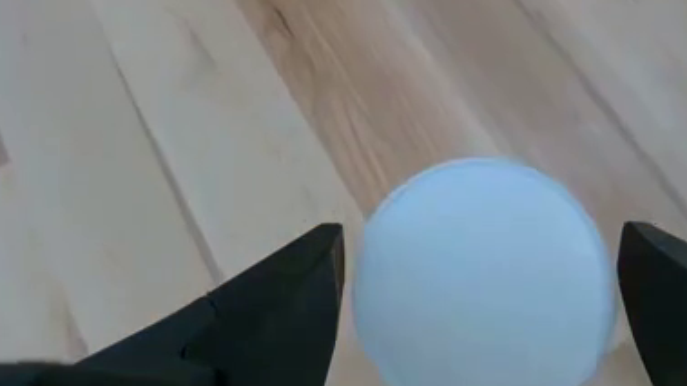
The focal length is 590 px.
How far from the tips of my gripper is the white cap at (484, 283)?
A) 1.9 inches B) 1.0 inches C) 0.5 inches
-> C)
